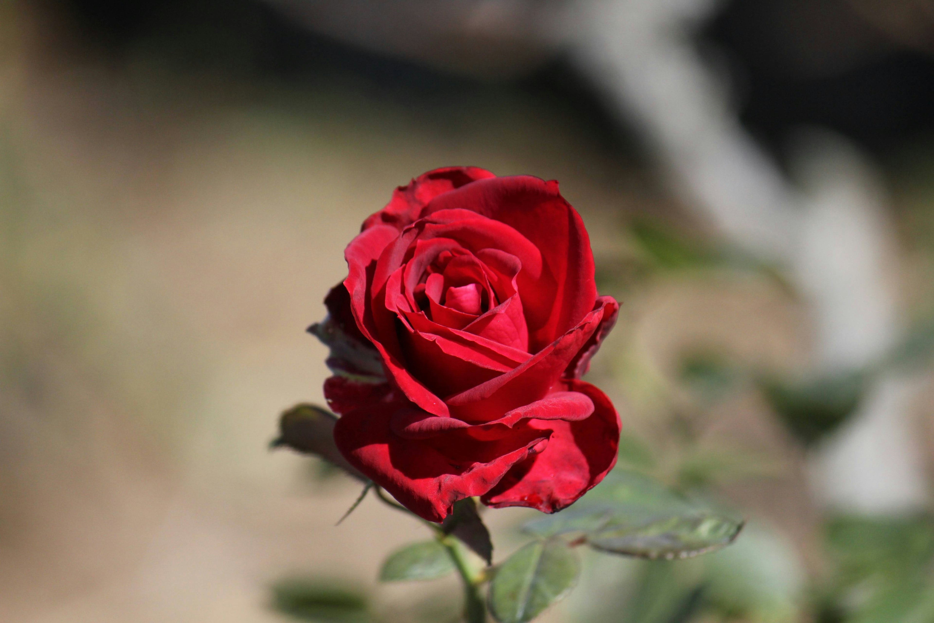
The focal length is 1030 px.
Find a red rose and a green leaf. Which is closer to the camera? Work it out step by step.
Red rose: pixel (471, 346), depth ≈ 22.6 cm
Green leaf: pixel (641, 520), depth ≈ 27.8 cm
Depths: 22.6 < 27.8
Closer: red rose
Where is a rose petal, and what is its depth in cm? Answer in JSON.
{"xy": [428, 461], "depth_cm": 22.7}
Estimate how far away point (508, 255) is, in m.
0.24
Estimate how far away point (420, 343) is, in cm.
22.8
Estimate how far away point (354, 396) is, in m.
0.24
